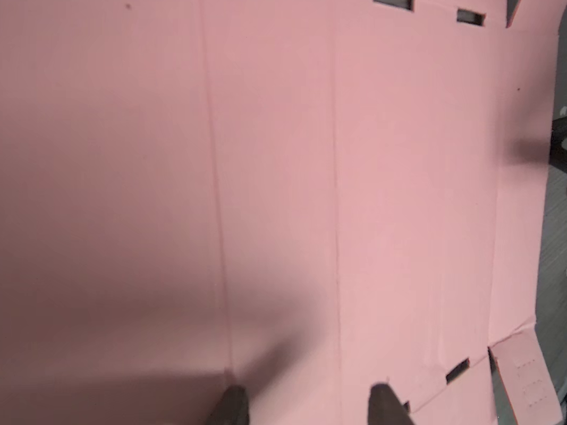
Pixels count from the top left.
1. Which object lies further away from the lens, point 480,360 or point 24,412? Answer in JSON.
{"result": "point 480,360"}
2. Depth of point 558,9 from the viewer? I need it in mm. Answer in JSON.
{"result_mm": 165}
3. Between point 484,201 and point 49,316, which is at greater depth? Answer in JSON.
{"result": "point 484,201"}
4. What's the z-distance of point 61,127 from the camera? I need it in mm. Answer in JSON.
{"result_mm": 69}
